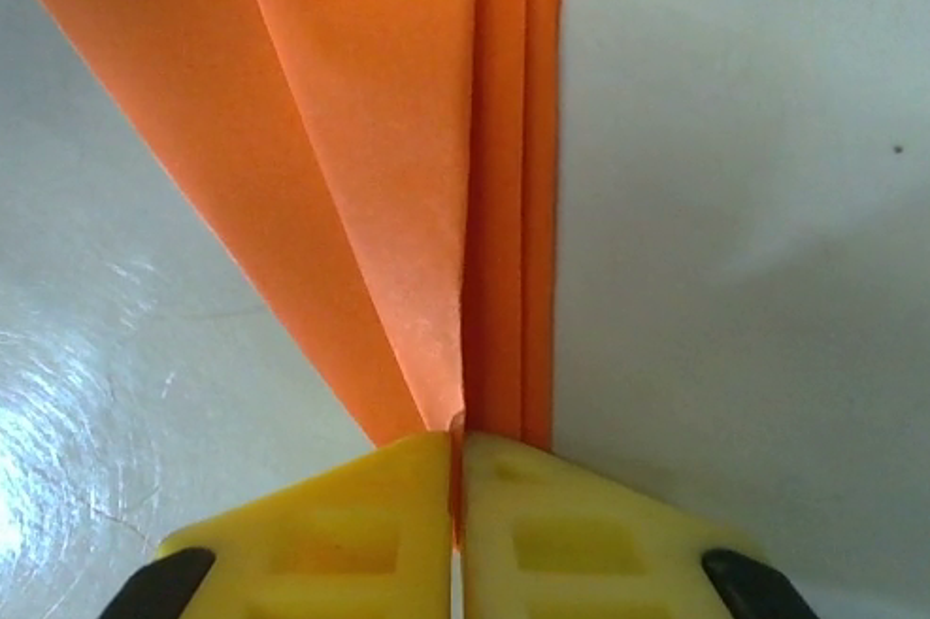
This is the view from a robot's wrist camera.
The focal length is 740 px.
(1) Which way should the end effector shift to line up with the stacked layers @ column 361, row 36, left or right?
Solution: Left.
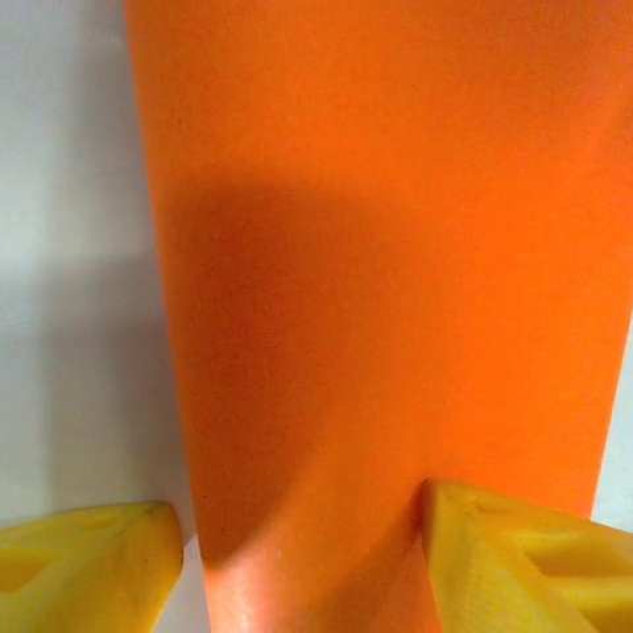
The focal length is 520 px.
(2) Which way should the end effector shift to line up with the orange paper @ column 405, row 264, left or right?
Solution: Right.
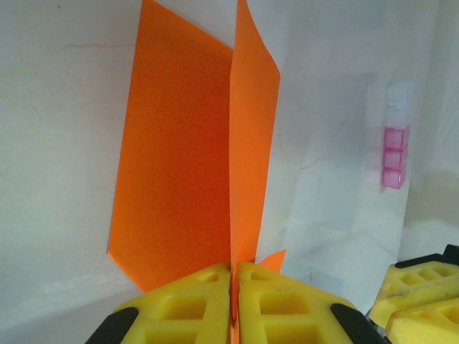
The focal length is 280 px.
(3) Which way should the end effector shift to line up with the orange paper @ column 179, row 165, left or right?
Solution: Left.
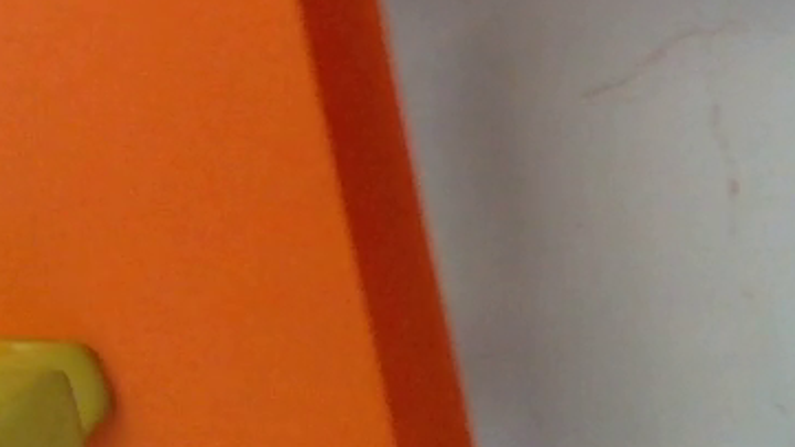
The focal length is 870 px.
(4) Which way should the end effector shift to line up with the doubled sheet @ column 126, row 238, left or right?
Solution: Left.
